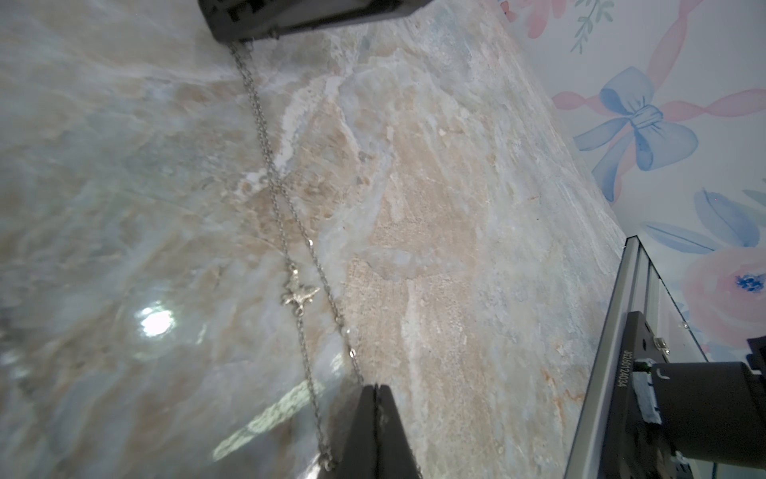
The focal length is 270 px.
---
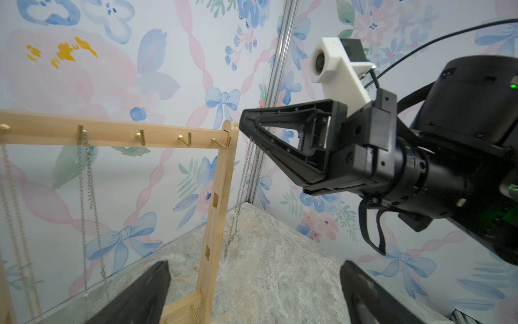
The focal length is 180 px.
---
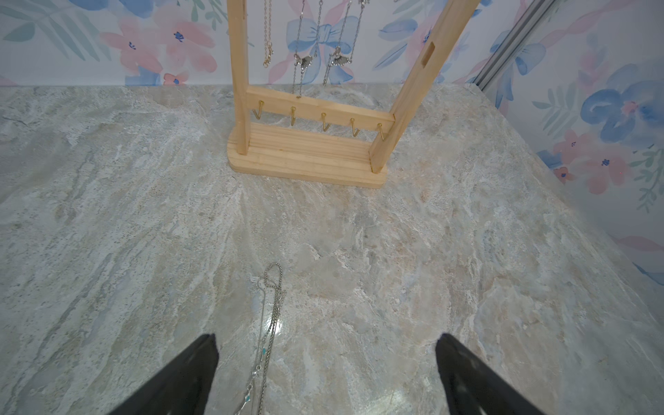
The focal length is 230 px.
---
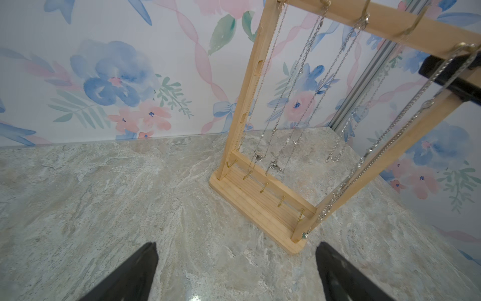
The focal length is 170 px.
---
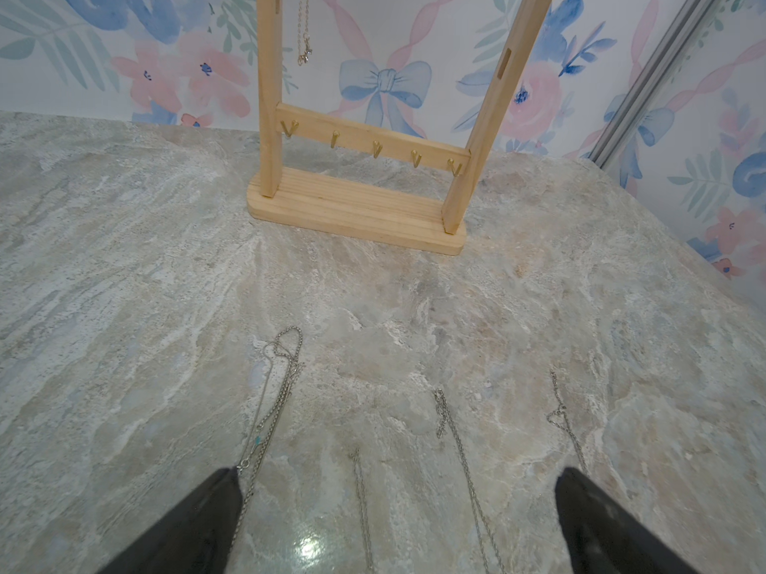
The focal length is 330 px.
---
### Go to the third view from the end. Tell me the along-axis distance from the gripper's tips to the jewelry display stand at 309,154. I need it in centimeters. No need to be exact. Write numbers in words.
Thirty centimetres.

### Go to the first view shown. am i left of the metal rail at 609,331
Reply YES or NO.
YES.

